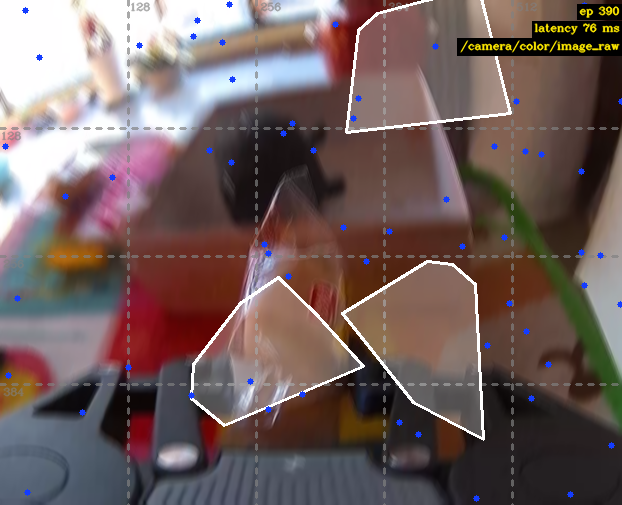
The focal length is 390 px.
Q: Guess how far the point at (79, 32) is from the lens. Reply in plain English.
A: 204 cm or so.
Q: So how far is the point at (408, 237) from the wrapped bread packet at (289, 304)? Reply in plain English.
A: Somewhere around 10 cm.
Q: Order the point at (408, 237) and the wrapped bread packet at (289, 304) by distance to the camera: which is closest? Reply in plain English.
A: Closer: the wrapped bread packet at (289, 304)
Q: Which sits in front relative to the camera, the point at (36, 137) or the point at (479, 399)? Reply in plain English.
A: The closer one is the point at (479, 399).
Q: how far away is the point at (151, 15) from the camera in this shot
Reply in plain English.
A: I'd estimate 237 cm.
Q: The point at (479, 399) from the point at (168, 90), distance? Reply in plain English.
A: About 269 cm apart.
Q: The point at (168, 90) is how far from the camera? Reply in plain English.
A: The depth is 232 cm.
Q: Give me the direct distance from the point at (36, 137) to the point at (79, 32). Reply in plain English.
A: Close to 92 cm.
